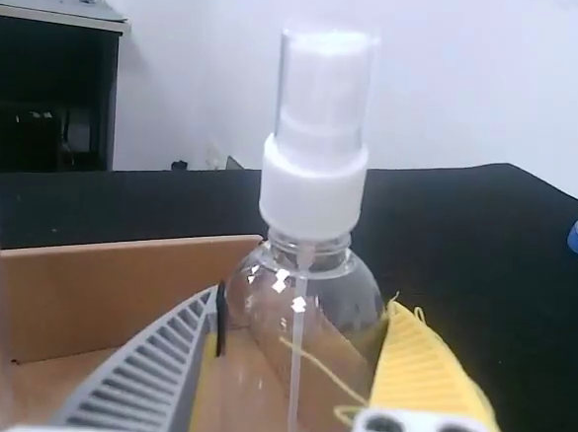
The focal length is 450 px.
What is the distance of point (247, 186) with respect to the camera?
0.367 metres

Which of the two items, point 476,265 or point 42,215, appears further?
point 476,265

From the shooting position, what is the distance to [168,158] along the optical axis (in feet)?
5.195

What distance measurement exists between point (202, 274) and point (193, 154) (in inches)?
51.59

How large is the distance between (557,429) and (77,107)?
1.499 metres

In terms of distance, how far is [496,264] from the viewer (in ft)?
1.160

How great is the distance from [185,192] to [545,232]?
0.333m

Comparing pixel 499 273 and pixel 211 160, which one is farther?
pixel 211 160

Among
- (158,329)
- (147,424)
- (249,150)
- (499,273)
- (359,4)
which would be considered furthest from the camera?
(249,150)

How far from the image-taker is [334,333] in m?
0.104

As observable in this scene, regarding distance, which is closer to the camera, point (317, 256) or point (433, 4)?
point (317, 256)

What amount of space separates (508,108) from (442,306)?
0.439 meters

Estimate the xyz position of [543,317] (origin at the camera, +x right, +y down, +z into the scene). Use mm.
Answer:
(169, 67, 307)

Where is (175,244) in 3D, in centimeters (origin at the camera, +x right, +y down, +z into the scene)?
(-4.8, 1.2, 19.0)

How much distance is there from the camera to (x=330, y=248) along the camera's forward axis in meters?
0.105

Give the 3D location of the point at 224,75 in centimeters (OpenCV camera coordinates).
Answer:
(-17.7, -38.9, 123.3)

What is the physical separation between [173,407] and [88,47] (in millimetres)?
1492

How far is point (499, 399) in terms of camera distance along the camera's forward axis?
0.765 ft

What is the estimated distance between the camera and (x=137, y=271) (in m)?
0.186

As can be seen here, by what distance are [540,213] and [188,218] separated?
0.365 m

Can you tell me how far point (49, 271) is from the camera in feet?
0.546

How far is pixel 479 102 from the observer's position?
2.157ft

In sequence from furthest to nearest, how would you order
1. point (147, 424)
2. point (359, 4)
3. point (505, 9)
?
1. point (359, 4)
2. point (505, 9)
3. point (147, 424)
